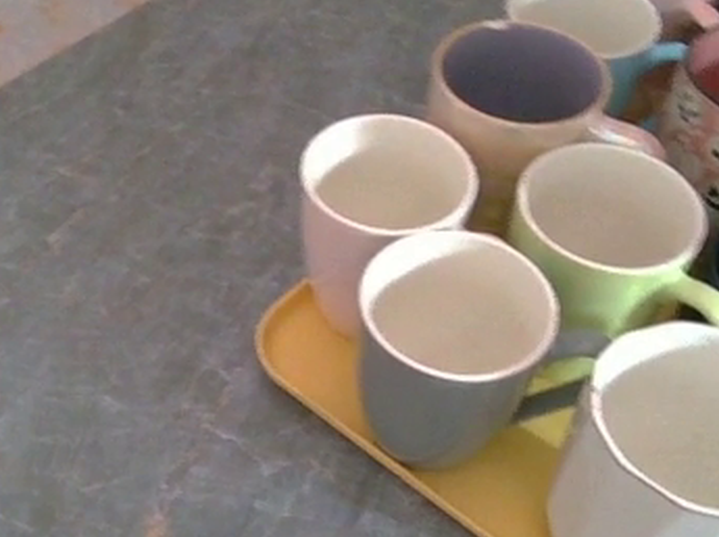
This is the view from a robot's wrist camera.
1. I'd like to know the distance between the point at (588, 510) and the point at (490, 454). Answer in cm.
8.8 cm
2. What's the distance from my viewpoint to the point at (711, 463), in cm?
32.7 cm
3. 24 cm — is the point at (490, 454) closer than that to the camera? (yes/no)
no
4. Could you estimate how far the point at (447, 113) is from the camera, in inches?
16.3 in
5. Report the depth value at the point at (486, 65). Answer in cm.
45.0 cm
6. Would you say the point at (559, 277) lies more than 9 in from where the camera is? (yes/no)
yes
